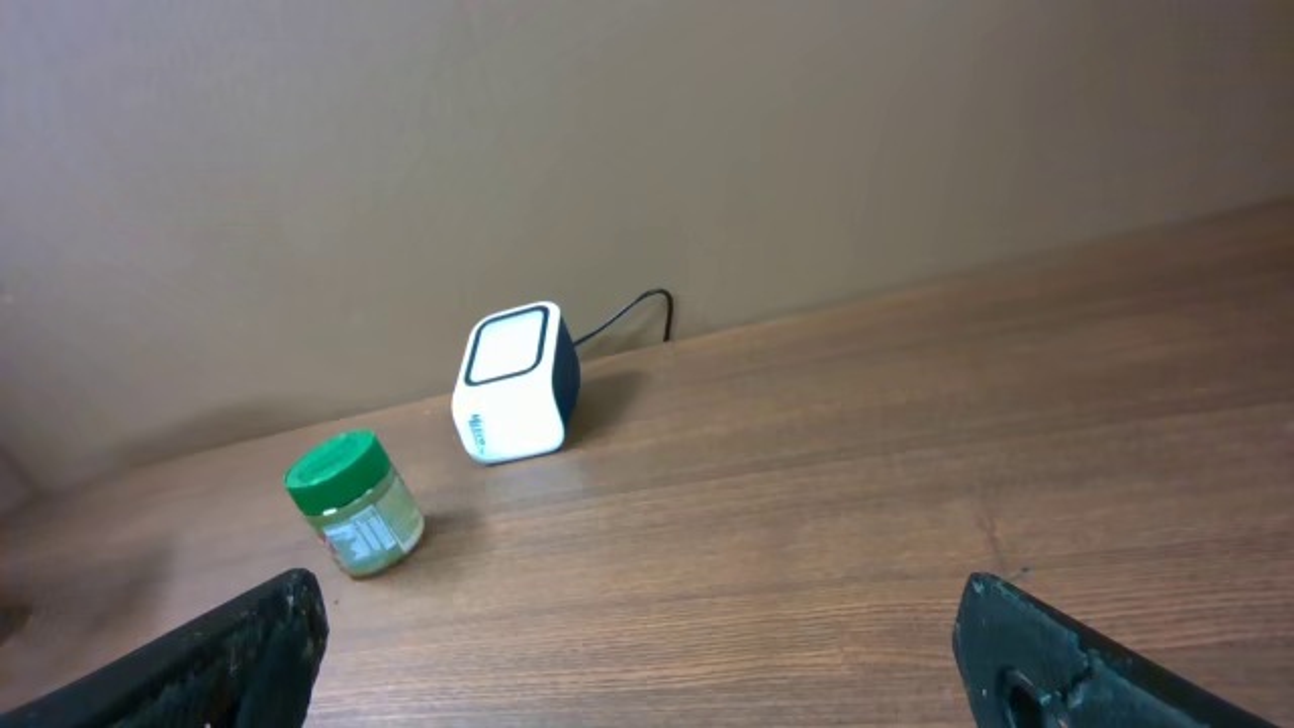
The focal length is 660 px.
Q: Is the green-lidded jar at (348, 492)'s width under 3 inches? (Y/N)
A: Y
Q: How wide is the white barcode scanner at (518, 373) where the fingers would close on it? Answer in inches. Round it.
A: 4
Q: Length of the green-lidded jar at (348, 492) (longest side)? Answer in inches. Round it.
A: 4
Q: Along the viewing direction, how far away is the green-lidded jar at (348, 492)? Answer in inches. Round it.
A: 17
